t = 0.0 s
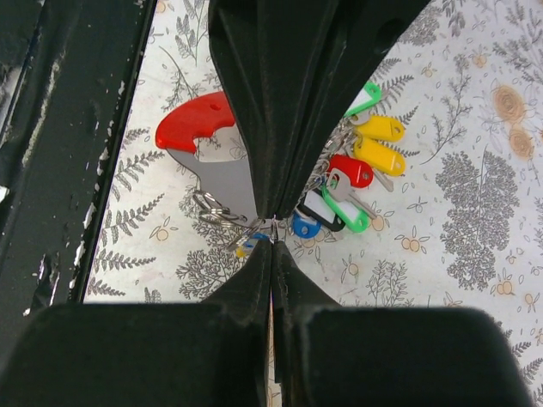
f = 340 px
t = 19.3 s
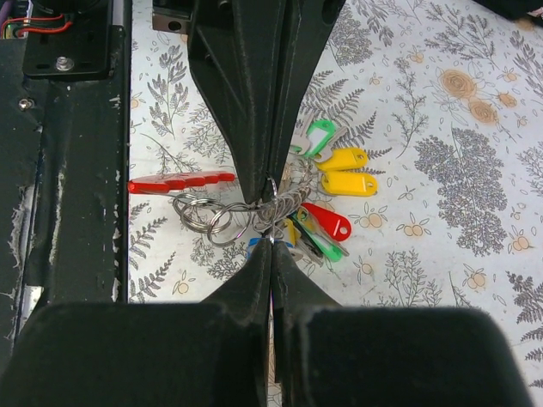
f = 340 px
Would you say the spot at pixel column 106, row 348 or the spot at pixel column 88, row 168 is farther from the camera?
The spot at pixel column 88, row 168

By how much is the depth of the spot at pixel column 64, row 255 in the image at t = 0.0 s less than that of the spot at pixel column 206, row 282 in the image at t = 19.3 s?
1.5 inches

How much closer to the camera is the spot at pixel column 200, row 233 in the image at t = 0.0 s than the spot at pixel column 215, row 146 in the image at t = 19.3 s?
2.5 inches

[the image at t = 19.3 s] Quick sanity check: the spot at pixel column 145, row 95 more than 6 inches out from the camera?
Yes

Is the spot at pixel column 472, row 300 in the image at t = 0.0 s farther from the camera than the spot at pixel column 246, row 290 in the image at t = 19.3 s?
Yes

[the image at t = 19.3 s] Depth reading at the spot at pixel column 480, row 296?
10.2 inches

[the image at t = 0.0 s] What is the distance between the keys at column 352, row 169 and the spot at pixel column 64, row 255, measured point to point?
8.1 inches

